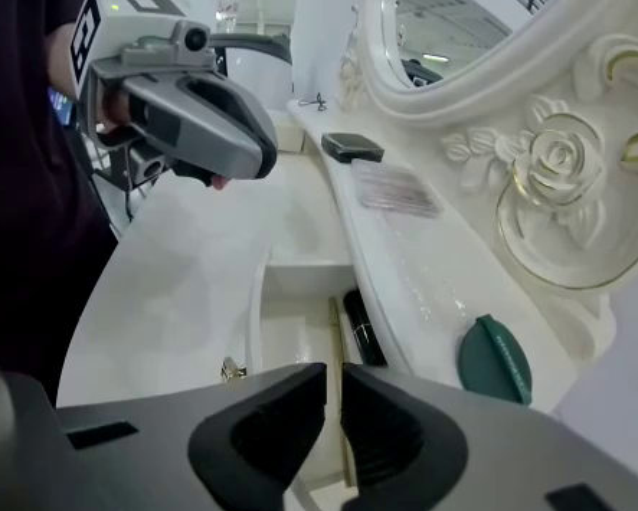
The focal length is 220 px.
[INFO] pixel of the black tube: [363, 324]
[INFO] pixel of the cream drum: Not visible.
